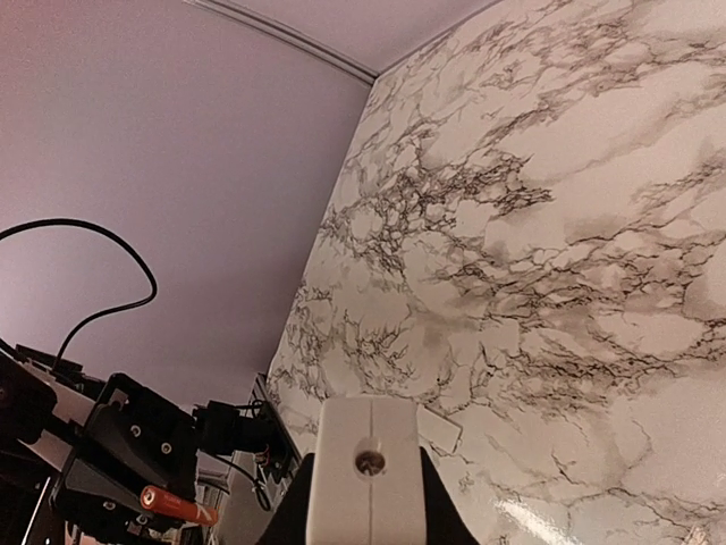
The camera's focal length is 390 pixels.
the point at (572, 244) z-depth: 10 inches.
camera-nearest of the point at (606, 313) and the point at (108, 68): The point at (606, 313).
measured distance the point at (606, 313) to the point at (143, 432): 11 inches.
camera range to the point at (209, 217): 30 inches.
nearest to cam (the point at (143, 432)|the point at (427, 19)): The point at (143, 432).
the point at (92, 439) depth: 7 inches.
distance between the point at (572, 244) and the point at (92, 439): 13 inches.
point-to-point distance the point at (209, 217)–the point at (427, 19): 22 inches.
